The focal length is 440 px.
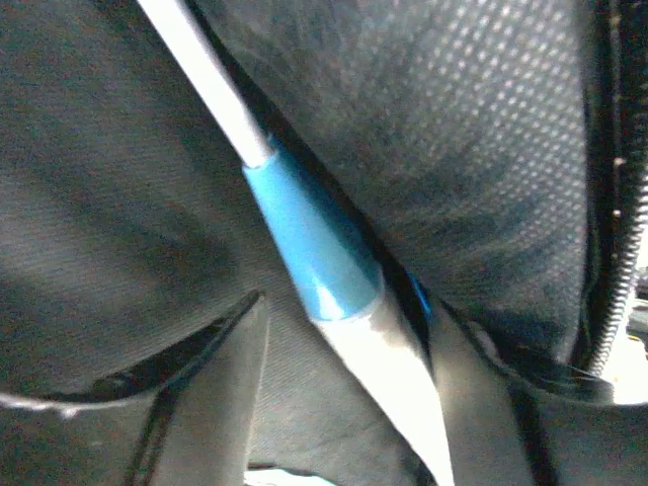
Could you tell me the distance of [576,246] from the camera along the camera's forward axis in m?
0.087

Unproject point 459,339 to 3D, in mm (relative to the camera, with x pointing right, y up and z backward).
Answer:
(35, -25, -110)

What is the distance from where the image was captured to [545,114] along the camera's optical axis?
0.245 feet

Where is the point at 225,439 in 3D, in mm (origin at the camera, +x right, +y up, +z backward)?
(-24, -47, -106)

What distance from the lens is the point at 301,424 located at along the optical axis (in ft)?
0.638

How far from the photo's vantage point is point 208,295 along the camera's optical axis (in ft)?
0.496

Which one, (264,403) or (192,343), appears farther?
(264,403)

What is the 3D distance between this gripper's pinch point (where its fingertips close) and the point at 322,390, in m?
0.072

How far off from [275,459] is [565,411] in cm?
15.7

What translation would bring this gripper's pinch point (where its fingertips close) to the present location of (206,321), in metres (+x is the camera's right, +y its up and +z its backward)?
(-0.048, -0.008, -0.003)

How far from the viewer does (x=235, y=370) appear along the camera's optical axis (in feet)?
0.374

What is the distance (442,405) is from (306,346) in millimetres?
73

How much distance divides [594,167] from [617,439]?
0.170ft

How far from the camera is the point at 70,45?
0.371 feet

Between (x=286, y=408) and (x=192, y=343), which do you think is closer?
(x=192, y=343)

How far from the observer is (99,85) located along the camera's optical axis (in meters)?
0.119

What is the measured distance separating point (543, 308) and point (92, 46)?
0.130 meters

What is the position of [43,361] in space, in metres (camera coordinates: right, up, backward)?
(-0.072, -0.031, -0.117)

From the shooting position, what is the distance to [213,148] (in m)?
0.143

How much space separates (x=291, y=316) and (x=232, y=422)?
0.233ft

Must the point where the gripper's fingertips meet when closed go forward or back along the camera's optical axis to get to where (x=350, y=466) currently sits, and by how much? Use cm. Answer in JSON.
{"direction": "forward", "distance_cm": 7.8}

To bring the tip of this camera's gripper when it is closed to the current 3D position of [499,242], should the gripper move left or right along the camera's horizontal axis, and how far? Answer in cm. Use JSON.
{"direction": "right", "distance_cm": 3.0}

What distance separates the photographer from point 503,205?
8.6 cm

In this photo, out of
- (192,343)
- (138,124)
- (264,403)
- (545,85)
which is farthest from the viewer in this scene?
(264,403)

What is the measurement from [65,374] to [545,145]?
129 mm

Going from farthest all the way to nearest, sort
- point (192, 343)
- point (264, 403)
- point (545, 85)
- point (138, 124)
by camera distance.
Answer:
1. point (264, 403)
2. point (138, 124)
3. point (192, 343)
4. point (545, 85)

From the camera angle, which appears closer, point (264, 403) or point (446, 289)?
point (446, 289)
